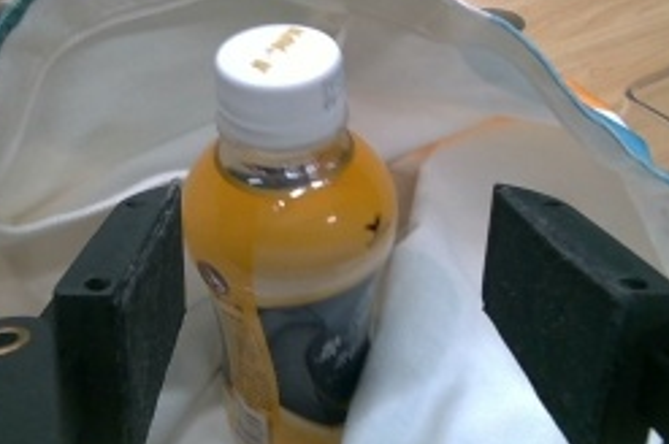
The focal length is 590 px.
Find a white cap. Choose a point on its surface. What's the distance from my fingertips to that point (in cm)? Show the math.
Where the fingertips would meet: pixel (324, 234), depth ≈ 11.4 cm
White cap: pixel (283, 106), depth ≈ 13.0 cm
Ahead = object depth − fingertip depth = 13.0 − 11.4 = 1.6 cm
Right of the fingertips ≈ -0.8 cm
Down from the fingertips ≈ -2.7 cm
Straight-line distance = √(ahead² + right² + down²) = √(1.6² + (-0.8)² + (-2.7)²) = 3.2 cm
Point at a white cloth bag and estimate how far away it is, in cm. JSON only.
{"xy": [88, 120], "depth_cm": 20.8}
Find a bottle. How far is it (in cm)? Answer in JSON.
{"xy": [288, 198], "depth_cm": 14.4}
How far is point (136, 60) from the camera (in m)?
0.198
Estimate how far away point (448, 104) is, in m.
0.249
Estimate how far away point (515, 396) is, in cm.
19.5
